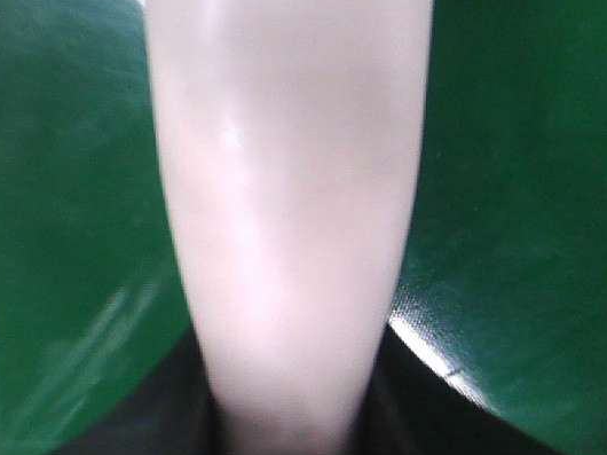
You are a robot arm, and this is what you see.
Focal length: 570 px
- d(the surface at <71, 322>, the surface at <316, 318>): 15.3 centimeters.
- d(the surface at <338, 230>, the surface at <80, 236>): 14.1 centimeters.
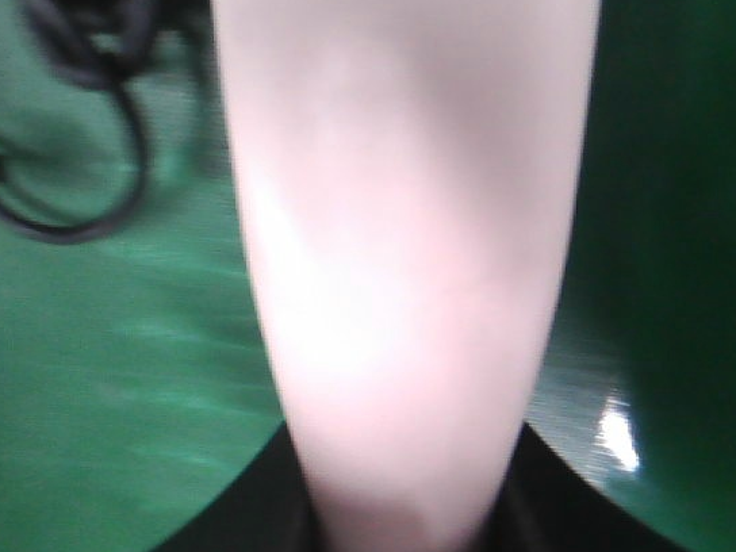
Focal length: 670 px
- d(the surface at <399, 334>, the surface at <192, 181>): 8.5 centimeters.
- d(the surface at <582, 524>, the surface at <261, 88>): 6.0 centimeters.
